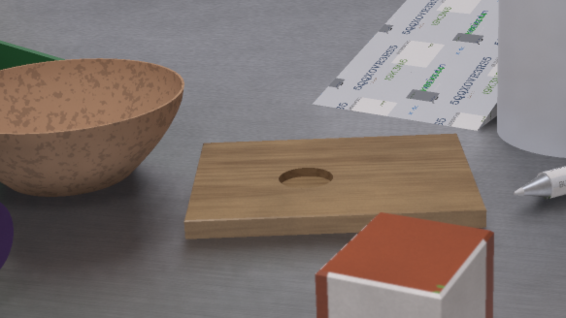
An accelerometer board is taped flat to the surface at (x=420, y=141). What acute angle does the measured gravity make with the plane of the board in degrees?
90

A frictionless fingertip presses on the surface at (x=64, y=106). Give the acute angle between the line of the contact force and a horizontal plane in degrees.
37

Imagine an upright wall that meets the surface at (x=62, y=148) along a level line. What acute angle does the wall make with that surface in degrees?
23

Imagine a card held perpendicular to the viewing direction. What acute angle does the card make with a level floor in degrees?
69

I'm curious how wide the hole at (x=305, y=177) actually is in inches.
0.9

